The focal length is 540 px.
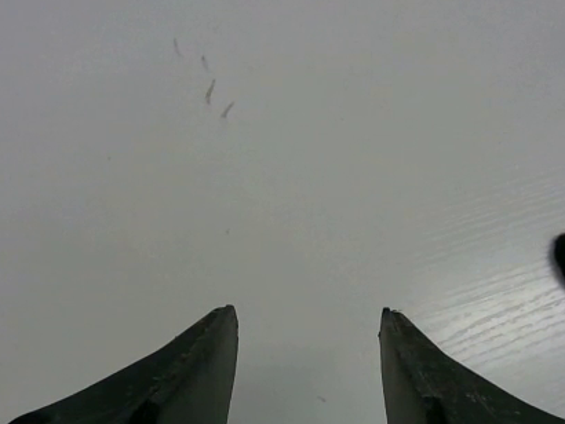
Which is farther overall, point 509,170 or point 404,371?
point 509,170

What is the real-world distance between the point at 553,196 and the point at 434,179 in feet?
0.220

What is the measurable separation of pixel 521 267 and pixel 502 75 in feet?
0.383

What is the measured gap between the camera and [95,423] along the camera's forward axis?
72 millimetres

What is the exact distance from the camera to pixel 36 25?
37.7 centimetres

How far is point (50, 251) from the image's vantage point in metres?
0.333

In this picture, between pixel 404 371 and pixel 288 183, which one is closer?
pixel 404 371

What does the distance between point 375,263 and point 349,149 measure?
7.0 centimetres

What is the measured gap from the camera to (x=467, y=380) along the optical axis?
3.53 inches

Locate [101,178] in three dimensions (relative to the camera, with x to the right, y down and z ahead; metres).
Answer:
(-0.109, -0.020, 0.340)

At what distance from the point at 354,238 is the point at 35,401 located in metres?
0.203

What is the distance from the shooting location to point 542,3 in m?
0.325

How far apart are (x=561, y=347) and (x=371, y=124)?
16.5 cm

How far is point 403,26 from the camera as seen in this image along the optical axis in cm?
33.6

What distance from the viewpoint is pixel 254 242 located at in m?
0.314

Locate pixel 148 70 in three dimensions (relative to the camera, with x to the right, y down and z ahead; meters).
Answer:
(-0.083, -0.088, 0.355)

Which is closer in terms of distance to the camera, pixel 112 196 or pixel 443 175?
pixel 443 175

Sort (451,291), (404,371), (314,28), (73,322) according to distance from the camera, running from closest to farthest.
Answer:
(404,371)
(451,291)
(73,322)
(314,28)

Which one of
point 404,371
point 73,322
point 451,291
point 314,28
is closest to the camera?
point 404,371

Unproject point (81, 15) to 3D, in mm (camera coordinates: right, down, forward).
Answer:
(-130, -127, 373)

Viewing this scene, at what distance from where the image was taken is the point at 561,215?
28.9 centimetres

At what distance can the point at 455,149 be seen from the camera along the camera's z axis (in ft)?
1.015

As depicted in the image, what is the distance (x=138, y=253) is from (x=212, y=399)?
0.216 metres
